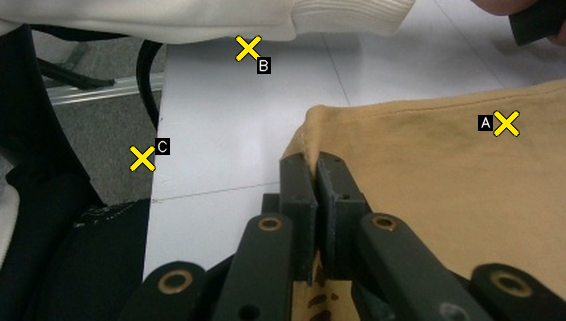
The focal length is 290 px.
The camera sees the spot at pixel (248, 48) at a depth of 195mm.
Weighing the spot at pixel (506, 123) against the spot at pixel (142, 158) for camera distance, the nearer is the spot at pixel (506, 123).
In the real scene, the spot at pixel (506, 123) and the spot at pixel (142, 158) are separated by 945mm, point to point.
